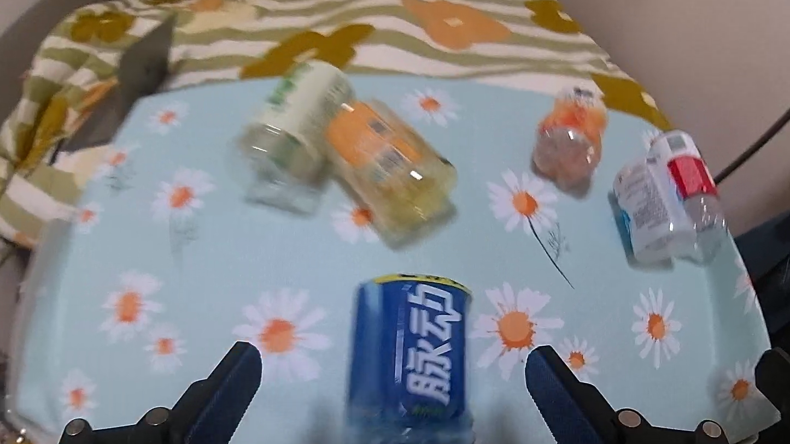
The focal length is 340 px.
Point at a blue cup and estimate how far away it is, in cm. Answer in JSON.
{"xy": [411, 363], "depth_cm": 13.9}
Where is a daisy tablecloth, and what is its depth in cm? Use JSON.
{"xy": [287, 257], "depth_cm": 22.6}
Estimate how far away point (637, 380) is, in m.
0.192
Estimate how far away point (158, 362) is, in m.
0.185
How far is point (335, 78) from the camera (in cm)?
23.5
